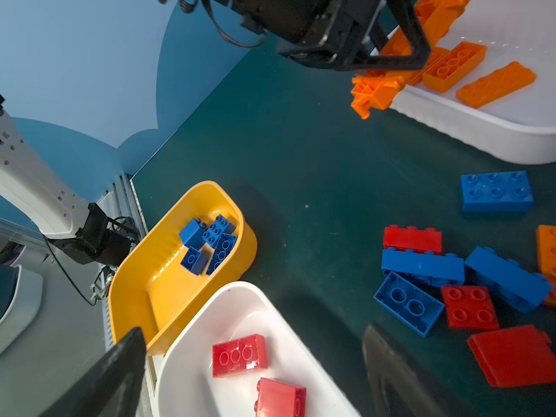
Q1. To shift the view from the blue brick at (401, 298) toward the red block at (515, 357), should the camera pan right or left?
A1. right

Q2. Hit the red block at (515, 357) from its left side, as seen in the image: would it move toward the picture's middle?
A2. no

